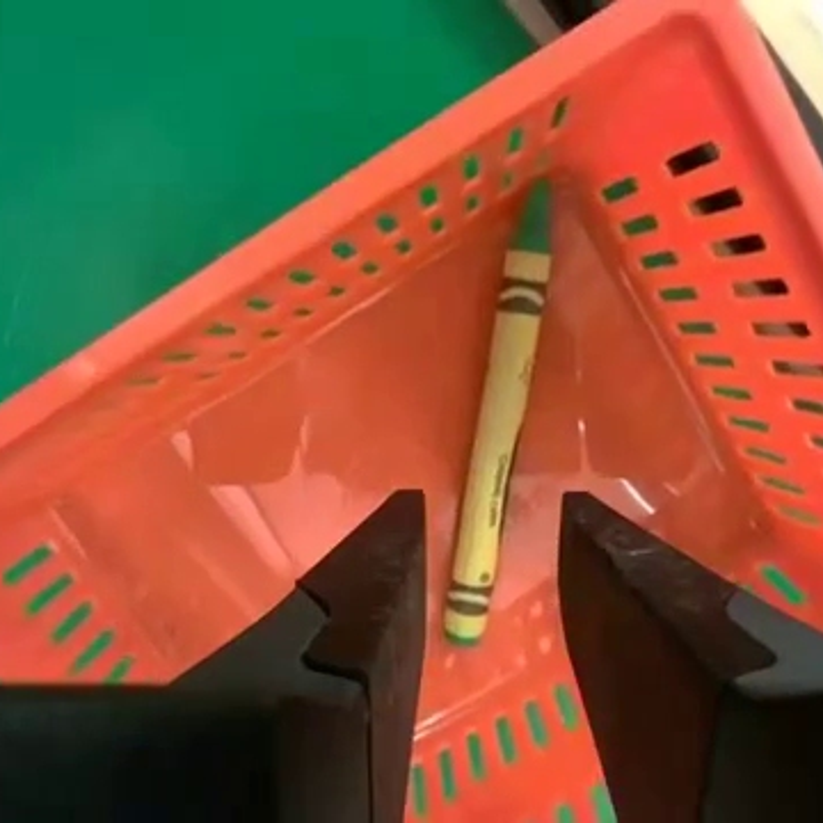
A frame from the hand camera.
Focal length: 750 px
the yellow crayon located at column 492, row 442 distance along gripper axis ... 1.4 inches
